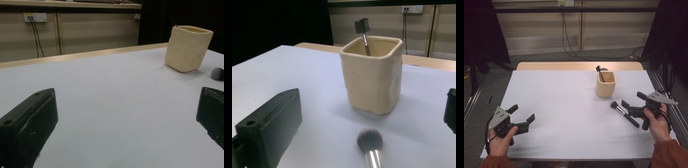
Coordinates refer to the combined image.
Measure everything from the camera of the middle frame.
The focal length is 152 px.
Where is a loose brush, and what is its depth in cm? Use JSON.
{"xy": [370, 145], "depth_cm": 19.2}
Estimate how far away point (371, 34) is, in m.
1.571
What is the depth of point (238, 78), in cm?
43.6
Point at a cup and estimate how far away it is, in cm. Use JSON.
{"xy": [372, 75], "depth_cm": 21.0}
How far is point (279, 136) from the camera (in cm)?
6.9
